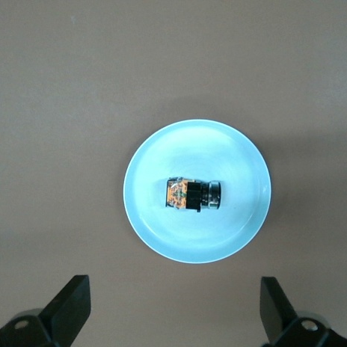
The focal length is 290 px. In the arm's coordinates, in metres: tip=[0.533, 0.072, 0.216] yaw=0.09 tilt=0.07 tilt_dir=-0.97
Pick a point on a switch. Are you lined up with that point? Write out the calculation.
Switch: pixel (192, 194)
Spot straight below the gripper: (179, 209)
Gap right in the picture ≈ 0.017 m
Gap up in the picture ≈ 0.019 m
Picture right, in the arm's axes = (cos(yaw), sin(yaw)) = (cos(0.09), sin(0.09)) = (0.996, 0.090)
Picture up, in the arm's axes = (-sin(yaw), cos(yaw)) = (-0.090, 0.996)
Move = gap right × picture right + gap up × picture up = 0.017 × (0.996, 0.090) + 0.019 × (-0.090, 0.996) = (0.015, 0.020) m
Target = tip + move = (0.533, 0.072) + (0.015, 0.020) = (0.548, 0.092) m
Length of the move = √(0.015² + 0.020²) = 0.025 m
Lined up (within 0.02 m)? 0.025 ≥ 0.02, so no
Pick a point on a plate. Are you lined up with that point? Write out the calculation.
Plate: pixel (239, 154)
Spot straight below the gripper: (179, 209)
Gap right in the picture ≈ 0.078 m
Gap up in the picture ≈ 0.064 m
Picture right, in the arm's axes = (cos(yaw), sin(yaw)) = (cos(0.09), sin(0.09)) = (0.996, 0.090)
Picture up, in the arm's axes = (-sin(yaw), cos(yaw)) = (-0.090, 0.996)
Move = gap right × picture right + gap up × picture up = 0.078 × (0.996, 0.090) + 0.064 × (-0.090, 0.996) = (0.072, 0.071) m
Target = tip + move = (0.533, 0.072) + (0.072, 0.071) = (0.605, 0.143) m
Length of the move = √(0.072² + 0.071²) = 0.101 m
Lined up (within 0.02 m)? 0.101 ≥ 0.02, so no
